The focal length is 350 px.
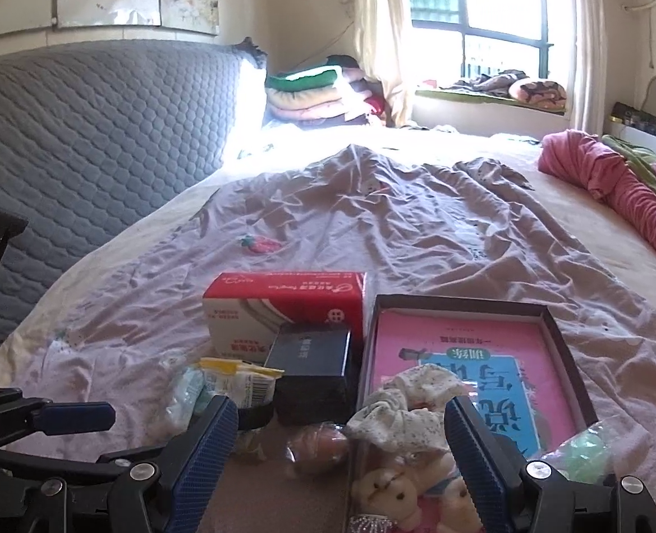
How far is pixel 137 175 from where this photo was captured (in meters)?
0.864

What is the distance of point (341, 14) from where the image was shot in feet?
7.553

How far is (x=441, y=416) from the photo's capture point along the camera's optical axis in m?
0.241

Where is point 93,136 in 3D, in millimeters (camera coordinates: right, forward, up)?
(-598, 699, 355)

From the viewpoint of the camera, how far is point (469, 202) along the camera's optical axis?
30.34 inches

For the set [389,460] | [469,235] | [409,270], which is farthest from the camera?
[469,235]

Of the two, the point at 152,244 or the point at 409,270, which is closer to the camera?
the point at 409,270

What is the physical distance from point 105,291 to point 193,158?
30.46 inches

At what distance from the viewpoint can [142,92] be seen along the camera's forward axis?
872 mm

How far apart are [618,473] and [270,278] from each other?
426 mm

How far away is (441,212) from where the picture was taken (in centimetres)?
70.8

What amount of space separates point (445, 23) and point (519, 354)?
3692 mm

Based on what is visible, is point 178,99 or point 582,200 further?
point 178,99

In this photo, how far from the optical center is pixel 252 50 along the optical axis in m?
1.719

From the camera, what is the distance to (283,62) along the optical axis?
2.516 meters

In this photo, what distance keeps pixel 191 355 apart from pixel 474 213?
25.36 inches

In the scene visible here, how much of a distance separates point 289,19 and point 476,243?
2.762 meters

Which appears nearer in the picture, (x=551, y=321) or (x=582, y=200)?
(x=551, y=321)

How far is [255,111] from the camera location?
165.4 centimetres

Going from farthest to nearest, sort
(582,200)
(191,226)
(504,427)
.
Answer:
(582,200), (191,226), (504,427)

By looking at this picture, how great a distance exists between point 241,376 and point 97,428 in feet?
0.425

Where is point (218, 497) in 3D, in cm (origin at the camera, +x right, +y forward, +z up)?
(-9.8, 23.7, -19.3)

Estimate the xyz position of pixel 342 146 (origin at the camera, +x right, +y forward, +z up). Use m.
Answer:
(0.054, 1.375, 0.497)
